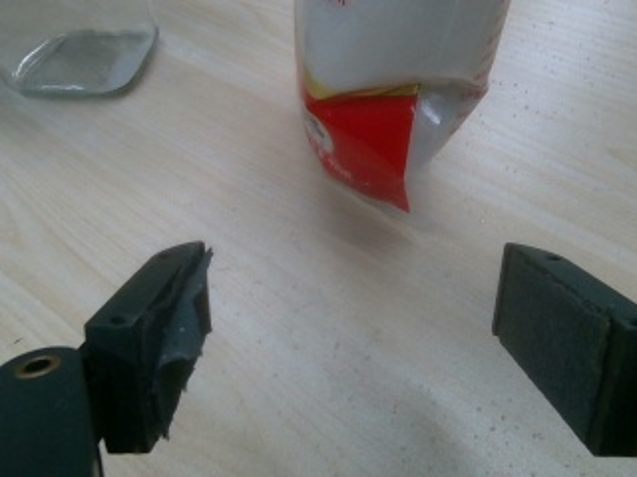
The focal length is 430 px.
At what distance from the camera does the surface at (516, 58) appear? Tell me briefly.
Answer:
Close to 242 millimeters.
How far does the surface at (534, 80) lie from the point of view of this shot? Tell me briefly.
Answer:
231 millimeters.
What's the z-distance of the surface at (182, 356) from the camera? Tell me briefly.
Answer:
Its depth is about 75 millimeters.
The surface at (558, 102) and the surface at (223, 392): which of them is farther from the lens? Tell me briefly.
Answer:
The surface at (558, 102) is farther.
